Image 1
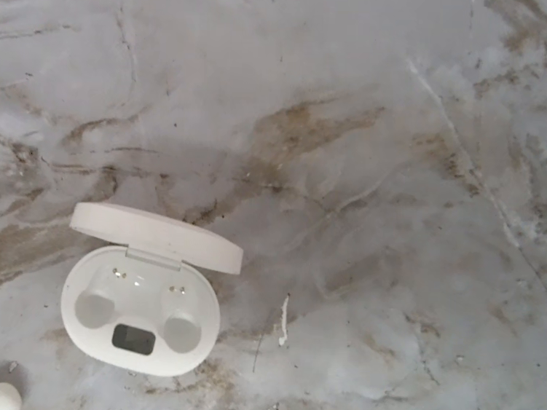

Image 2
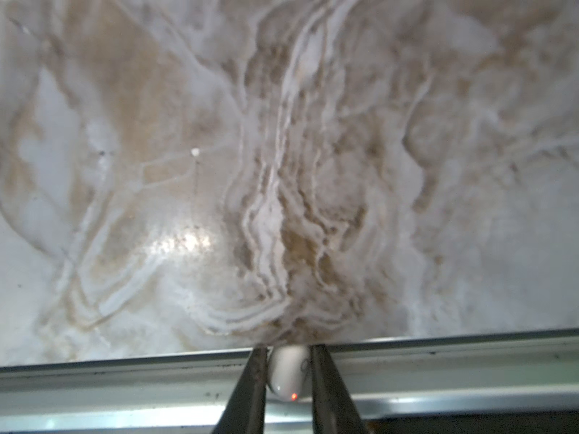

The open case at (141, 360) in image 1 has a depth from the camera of 171 mm.
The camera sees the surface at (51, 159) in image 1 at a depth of 190 mm.
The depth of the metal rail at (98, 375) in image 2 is 115 mm.
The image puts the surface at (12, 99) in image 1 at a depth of 189 mm.
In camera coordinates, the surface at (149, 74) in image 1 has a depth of 204 mm.
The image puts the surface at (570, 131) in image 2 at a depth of 62 mm.
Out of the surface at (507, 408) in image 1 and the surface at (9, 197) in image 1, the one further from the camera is the surface at (507, 408) in image 1.
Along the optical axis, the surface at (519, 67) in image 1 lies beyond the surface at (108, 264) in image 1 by 72 mm.
